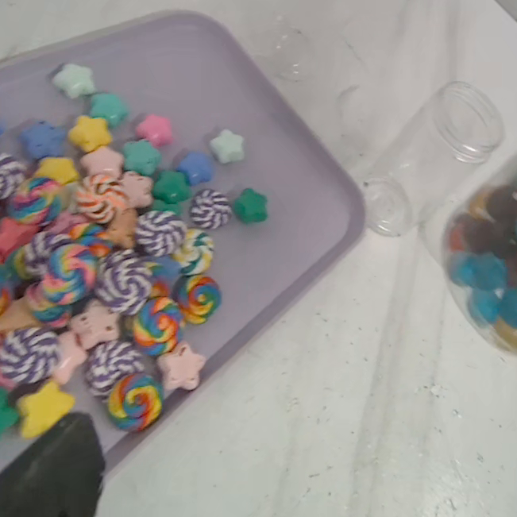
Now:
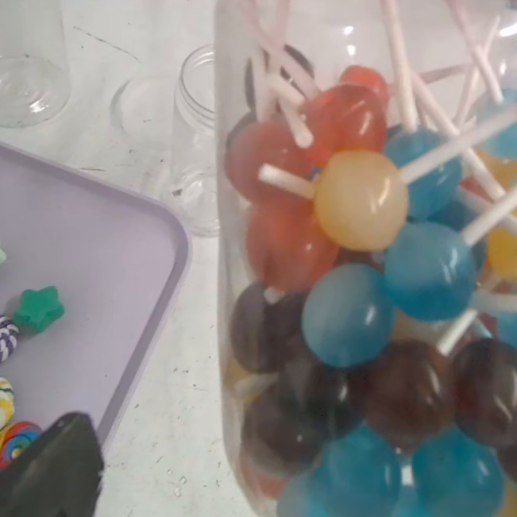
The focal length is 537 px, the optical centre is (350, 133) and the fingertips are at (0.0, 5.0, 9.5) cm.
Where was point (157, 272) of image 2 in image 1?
[331, 233]
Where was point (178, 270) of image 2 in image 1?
[346, 242]
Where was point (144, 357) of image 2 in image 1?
[300, 292]
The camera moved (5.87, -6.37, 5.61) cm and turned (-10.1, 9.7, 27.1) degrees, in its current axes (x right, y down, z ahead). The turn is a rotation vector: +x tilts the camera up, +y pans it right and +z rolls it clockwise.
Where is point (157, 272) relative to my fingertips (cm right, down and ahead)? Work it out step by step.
In image 1: (331, 233)
Lens distortion: small
Without the rotation = (331, 233) rotated by (10.1, -9.7, -27.1) degrees = (269, 160)
Shift in x = 269 − 157 = 112 px
Pixels from centre = 269 − 350 = -81 px
Depth = (focal length × move right − pixels from centre × move ahead) ÷ shift = (537 × 5.87 − (-81) × 5.61) ÷ 112 = (3152.19 − (-454.41)) ÷ 112 = 3606.6 ÷ 112 = 32.2 cm
Right of the camera ≈ -11.6 cm
Down from the camera ≈ 7.8 cm
Offset = (right, down, depth) − fingertips = (-11.6, 7.8, 32.2) − (0.0, 5.0, 9.5) = (-11.6, 2.8, 22.7) cm
Between the fingers? no
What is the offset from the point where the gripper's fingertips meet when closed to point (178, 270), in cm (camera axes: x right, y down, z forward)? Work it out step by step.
In image 1: (346, 242)
Lens distortion: small
Without the rotation = (346, 242) rotated by (10.1, -9.7, -27.1) degrees = (286, 161)
Shift in y = 161 − 270 = -109 px
Pixels from centre = 161 − 133 = 28 px
Depth = (focal length × move down − pixels from centre × move ahead) ÷ shift = (537 × (-6.37) − 28 × 5.61) ÷ (-109) = (-3420.69 − 157.08) ÷ (-109) = -3577.77 ÷ (-109) = 32.8 cm
Right of the camera ≈ -10.5 cm
Down from the camera ≈ 7.8 cm
Offset = (right, down, depth) − fingertips = (-10.5, 7.8, 32.8) − (0.0, 5.0, 9.5) = (-10.5, 2.8, 23.3) cm
Between the fingers? no
